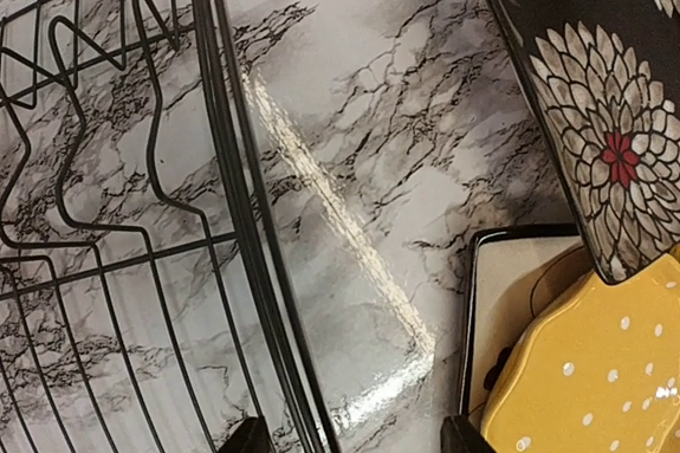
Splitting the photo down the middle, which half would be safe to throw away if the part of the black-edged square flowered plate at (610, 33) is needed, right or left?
left
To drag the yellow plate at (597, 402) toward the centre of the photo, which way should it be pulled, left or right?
left
